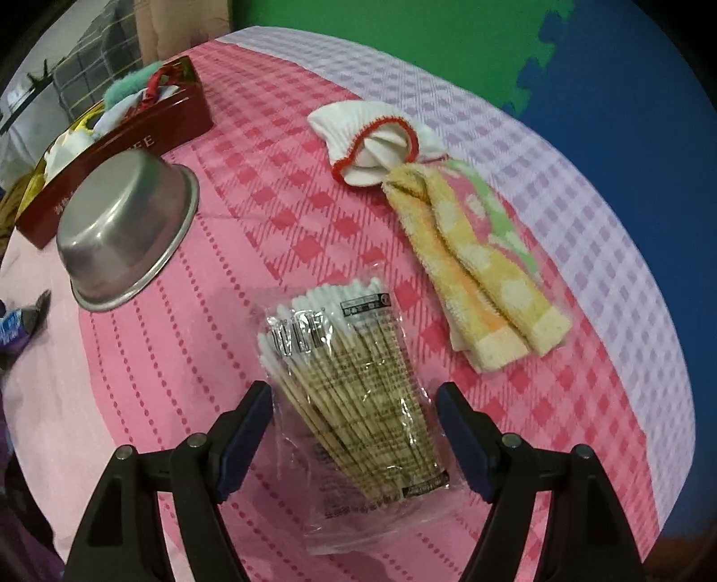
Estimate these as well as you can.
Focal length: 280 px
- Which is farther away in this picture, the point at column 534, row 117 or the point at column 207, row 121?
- the point at column 534, row 117
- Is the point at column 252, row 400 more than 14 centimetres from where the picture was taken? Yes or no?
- no
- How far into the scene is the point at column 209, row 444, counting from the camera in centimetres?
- 6.7 centimetres
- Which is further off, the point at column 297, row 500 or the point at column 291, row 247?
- the point at column 291, row 247
